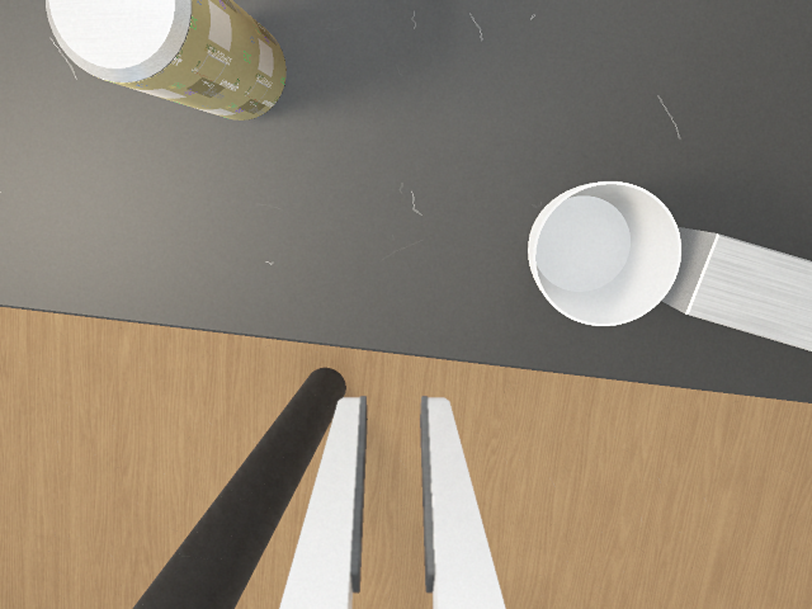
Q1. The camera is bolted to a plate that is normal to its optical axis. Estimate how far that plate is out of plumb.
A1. 78°.

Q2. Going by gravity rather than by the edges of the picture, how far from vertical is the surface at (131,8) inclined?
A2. 90°.

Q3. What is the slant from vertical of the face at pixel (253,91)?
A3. 0°.

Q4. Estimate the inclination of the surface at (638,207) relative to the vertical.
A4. 6°.

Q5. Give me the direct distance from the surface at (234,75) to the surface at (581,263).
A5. 20.3 cm.

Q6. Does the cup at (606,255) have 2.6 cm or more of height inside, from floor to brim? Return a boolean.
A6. True

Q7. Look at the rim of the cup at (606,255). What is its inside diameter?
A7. 6.5 cm.

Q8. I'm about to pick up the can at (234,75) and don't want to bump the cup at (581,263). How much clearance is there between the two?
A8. 15.2 cm.

